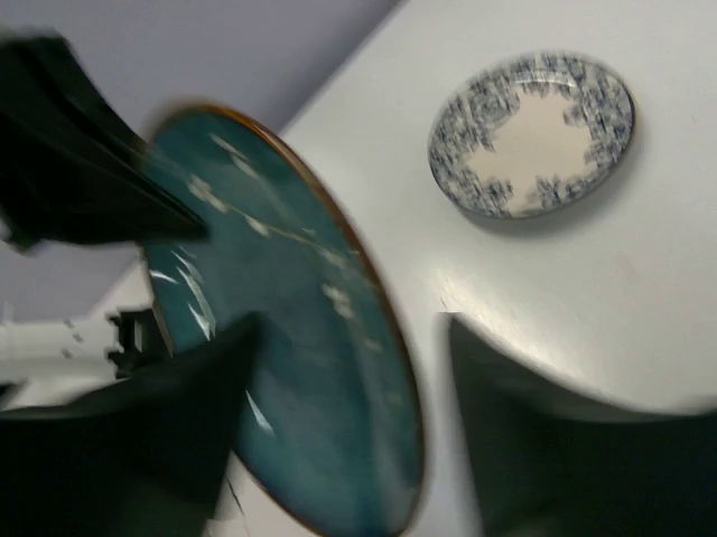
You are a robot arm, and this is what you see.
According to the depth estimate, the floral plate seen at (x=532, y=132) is 50.1 cm from the camera.
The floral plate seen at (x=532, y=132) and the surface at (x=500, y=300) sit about 19.9 cm from each other.
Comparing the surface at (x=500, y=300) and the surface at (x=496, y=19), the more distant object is the surface at (x=496, y=19).
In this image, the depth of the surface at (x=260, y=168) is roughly 17.0 cm.
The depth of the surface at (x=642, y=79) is 48.3 cm.
